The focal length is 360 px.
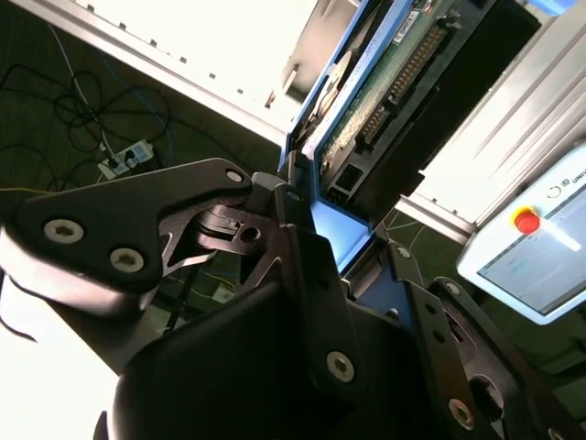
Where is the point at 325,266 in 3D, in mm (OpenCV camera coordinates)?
(8, 12, 91)

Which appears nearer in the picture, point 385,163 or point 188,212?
point 188,212

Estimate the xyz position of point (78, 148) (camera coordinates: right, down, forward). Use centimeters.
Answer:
(-82.5, -27.1, 138.8)

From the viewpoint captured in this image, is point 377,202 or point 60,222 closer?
point 60,222

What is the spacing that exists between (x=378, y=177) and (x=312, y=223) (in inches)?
1.36

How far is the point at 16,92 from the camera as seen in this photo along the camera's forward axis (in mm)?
1291

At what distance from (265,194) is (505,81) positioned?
0.453 m

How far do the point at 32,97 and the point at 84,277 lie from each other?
5.225 feet

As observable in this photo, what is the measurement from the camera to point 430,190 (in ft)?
1.721

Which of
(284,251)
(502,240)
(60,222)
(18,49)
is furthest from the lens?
(18,49)

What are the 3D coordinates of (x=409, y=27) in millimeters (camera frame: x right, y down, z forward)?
(39, -64, 120)

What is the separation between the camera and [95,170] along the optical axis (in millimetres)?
1432

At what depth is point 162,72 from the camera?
458mm

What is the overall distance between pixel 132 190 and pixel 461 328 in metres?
0.104

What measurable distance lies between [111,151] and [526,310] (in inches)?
55.51

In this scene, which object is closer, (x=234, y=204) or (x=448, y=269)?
(x=234, y=204)

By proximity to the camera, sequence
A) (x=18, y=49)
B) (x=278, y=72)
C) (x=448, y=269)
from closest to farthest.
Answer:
(x=278, y=72) → (x=18, y=49) → (x=448, y=269)

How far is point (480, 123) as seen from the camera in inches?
18.57

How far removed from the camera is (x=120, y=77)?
4.119 ft

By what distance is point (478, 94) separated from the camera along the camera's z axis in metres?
0.111

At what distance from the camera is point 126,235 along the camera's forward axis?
7.5 cm

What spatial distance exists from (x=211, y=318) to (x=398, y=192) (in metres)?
0.086

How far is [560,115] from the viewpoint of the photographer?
46.1cm
